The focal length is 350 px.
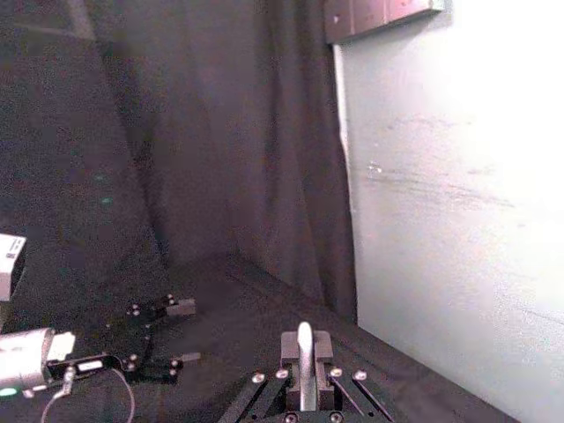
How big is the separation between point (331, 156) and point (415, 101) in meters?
0.226

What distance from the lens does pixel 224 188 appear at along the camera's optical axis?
33.05 inches

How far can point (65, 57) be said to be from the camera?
0.644 m

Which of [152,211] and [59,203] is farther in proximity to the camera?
[152,211]

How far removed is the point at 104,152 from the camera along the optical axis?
0.709 meters

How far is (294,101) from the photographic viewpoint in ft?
2.647

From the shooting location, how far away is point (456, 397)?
393mm

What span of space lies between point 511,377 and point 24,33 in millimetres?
1102

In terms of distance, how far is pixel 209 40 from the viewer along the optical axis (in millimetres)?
733

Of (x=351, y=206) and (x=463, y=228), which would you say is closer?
(x=463, y=228)

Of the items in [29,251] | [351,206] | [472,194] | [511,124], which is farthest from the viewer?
[351,206]

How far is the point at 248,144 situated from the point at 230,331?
0.437 meters

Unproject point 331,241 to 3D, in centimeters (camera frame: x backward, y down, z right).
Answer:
(-88.6, 7.4, 12.8)

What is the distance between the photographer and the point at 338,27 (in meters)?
0.737

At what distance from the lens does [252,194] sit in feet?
2.815

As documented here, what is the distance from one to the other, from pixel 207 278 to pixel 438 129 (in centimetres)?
56.0

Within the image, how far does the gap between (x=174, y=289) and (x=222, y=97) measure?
0.432 metres

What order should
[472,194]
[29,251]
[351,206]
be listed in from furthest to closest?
[351,206], [29,251], [472,194]

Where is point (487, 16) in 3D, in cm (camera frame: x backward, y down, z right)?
(-54.2, -30.9, 32.5)

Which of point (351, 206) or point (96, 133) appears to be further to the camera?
point (351, 206)

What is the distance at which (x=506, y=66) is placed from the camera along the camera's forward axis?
54.0cm

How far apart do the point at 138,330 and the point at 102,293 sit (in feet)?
1.426

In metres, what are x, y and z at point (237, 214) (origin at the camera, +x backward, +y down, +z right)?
(-0.869, 0.006, -0.110)
